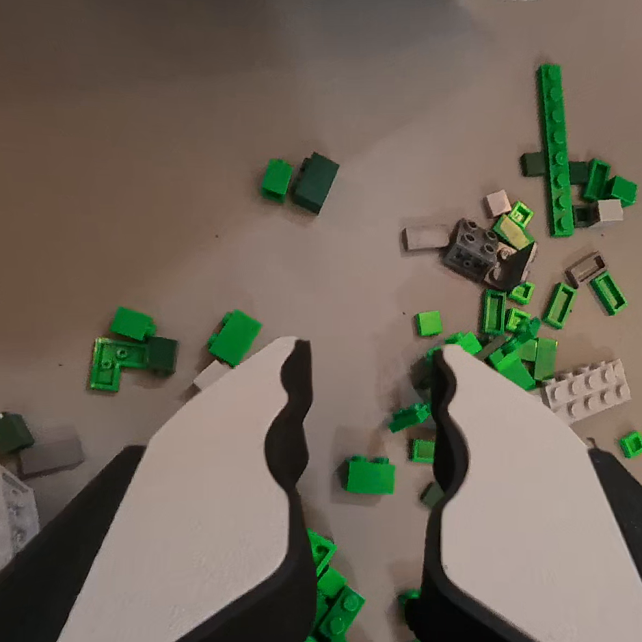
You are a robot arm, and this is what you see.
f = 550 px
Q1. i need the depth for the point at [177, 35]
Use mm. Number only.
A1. 202

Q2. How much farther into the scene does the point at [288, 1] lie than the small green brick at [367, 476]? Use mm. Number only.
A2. 33

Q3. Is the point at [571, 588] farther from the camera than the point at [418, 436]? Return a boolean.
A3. False

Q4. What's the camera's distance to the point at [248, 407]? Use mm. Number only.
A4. 102

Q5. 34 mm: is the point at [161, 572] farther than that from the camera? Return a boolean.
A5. True

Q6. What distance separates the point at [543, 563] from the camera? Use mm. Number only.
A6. 67

